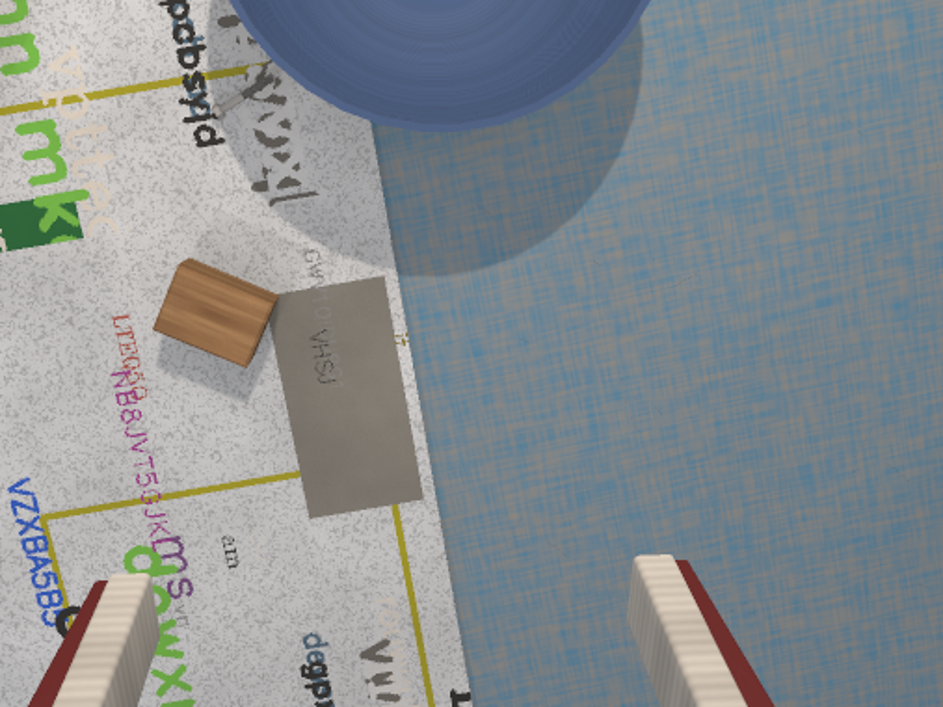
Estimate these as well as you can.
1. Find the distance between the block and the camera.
33.2cm
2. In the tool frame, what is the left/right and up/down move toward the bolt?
left 6.2cm, up 3.3cm
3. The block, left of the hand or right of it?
left
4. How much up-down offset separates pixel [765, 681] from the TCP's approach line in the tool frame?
down 25.8cm
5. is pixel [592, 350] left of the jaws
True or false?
false
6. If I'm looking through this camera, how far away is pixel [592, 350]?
36.4cm
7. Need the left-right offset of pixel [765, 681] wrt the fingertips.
right 19.2cm
